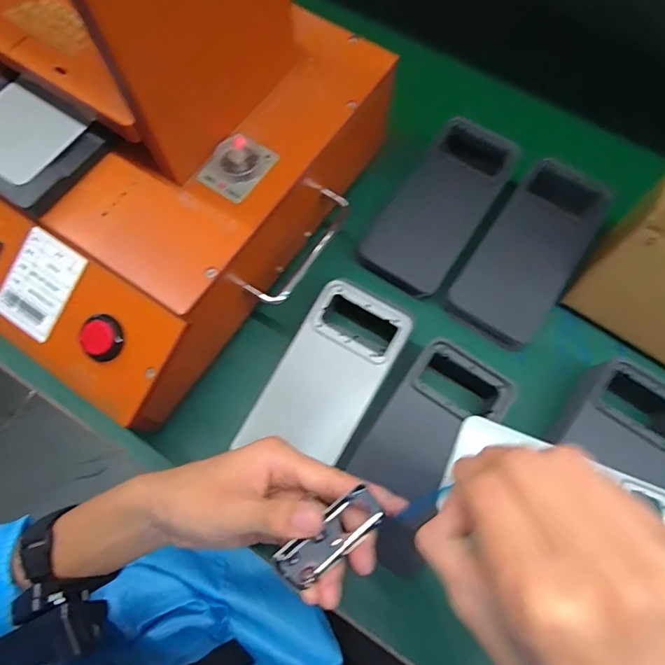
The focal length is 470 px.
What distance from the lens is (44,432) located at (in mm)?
1114

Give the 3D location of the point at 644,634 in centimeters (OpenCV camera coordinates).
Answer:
(9.1, 8.8, 13.7)

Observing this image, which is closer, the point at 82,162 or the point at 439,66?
the point at 82,162

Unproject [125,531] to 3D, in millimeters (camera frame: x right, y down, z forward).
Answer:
(-129, 124, 293)

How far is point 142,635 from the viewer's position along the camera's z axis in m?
0.430

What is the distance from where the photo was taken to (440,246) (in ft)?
1.355

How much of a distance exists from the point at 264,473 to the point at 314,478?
0.030 meters

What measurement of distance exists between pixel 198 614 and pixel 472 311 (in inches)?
15.44

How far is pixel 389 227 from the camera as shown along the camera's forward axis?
16.64 inches

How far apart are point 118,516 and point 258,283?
0.634ft

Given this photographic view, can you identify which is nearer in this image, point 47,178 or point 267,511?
point 267,511

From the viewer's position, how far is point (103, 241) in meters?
0.322

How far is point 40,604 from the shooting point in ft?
0.939

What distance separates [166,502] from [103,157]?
0.797 feet

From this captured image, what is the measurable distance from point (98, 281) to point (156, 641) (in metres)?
0.338

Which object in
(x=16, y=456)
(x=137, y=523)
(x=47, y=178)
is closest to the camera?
(x=137, y=523)

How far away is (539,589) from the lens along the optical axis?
0.142 meters

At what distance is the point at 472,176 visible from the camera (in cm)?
42.6

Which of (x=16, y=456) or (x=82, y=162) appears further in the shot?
(x=16, y=456)

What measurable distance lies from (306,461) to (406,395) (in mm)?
108

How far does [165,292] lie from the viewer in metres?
0.307

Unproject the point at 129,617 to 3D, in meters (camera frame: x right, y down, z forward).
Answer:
(-0.187, 0.262, 0.432)

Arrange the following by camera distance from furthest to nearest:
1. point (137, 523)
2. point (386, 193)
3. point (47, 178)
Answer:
1. point (386, 193)
2. point (47, 178)
3. point (137, 523)
